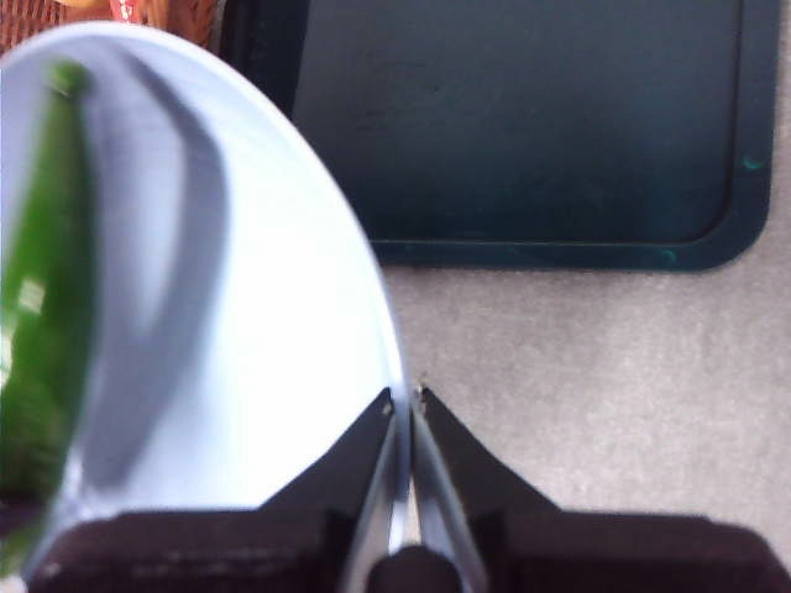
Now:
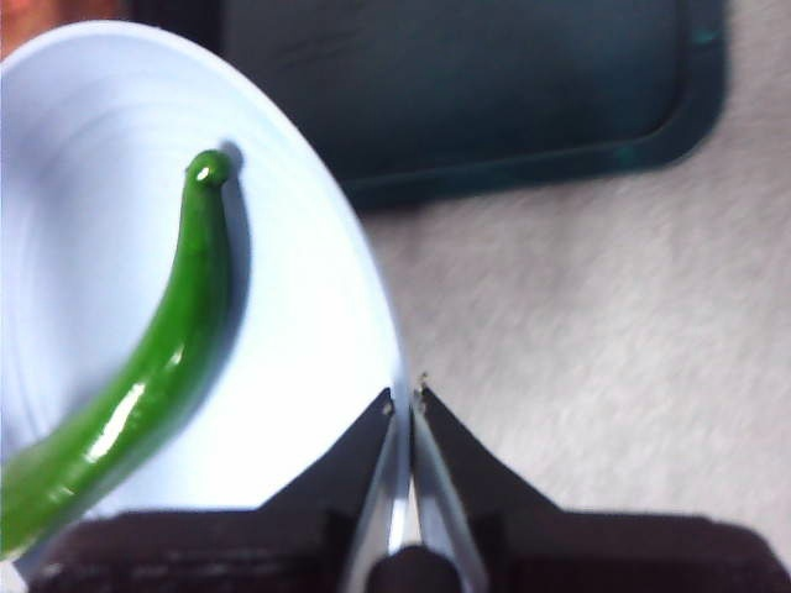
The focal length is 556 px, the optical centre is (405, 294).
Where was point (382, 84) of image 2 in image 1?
[449, 157]
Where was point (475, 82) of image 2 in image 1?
[536, 168]
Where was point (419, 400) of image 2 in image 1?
on the gripper
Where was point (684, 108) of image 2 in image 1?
[727, 222]
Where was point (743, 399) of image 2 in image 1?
[755, 495]
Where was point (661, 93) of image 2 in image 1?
[708, 206]
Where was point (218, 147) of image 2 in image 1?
hidden
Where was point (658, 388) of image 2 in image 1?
[676, 474]
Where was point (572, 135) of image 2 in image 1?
[622, 230]
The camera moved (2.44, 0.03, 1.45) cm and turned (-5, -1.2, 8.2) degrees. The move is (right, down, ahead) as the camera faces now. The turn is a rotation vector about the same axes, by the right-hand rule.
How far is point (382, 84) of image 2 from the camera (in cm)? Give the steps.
Match in image 1: (449, 157)
Lens distortion: small
Without the rotation = (449, 157) rotated by (5, 1.2, -8.2) degrees = (438, 98)
Parallax in x = 438 - 382 = 56 px
Pixels from centre = 438 - 405 = 33 px
Depth = (focal length * move right - pixels from centre * move ahead) / parallax = (556 * 2.44 - 33 * 1.45) / 56 = (1356.64 - 47.85) / 56 = 1308.79 / 56 = 23.4 cm
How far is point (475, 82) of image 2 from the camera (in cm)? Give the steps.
Match in image 1: (536, 168)
Lens distortion: small
Without the rotation = (536, 168) rotated by (5, 1.2, -8.2) degrees = (528, 96)
Parallax in x = 528 - 475 = 53 px
Pixels from centre = 528 - 405 = 123 px
Depth = (focal length * move right - pixels from centre * move ahead) / parallax = (556 * 2.44 - 123 * 1.45) / 53 = (1356.64 - 178.35) / 53 = 1178.29 / 53 = 22.2 cm
